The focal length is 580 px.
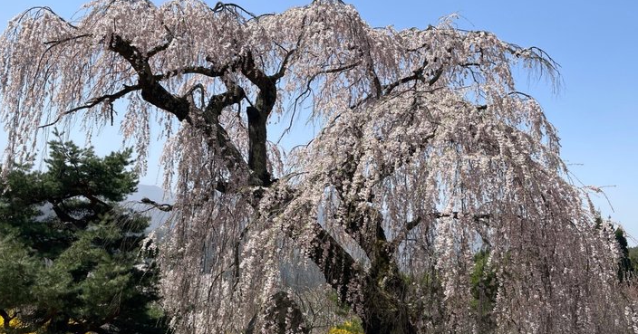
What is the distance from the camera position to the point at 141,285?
8214 mm

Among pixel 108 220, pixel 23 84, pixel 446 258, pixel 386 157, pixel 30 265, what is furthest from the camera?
pixel 108 220

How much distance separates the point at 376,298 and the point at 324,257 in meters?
0.61

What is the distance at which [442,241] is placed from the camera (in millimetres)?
3206

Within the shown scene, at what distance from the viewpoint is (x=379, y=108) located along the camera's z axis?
4.34 meters

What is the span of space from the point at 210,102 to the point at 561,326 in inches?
143

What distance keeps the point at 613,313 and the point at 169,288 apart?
3387mm

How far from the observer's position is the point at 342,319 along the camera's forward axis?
517 cm

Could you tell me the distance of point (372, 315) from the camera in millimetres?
4750

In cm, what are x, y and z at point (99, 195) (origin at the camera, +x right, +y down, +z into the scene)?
(-381, 50, 998)

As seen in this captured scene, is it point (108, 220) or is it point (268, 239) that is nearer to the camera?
point (268, 239)

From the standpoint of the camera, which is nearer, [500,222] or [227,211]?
[500,222]

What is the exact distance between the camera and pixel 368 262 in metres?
4.65

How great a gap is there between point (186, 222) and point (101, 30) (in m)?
1.74

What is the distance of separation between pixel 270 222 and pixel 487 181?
150 centimetres

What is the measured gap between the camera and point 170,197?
5.17 meters

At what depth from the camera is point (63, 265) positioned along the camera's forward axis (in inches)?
309

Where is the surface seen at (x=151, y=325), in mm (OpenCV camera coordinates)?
(-2621, 2486, 9011)

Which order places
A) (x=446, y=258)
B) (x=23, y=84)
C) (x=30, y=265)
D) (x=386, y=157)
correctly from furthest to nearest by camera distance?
1. (x=30, y=265)
2. (x=23, y=84)
3. (x=386, y=157)
4. (x=446, y=258)

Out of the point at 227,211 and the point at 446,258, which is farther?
the point at 227,211

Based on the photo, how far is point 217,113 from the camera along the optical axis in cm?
560

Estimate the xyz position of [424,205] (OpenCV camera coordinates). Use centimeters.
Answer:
(65, 24, 359)

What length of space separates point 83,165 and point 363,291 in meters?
6.88
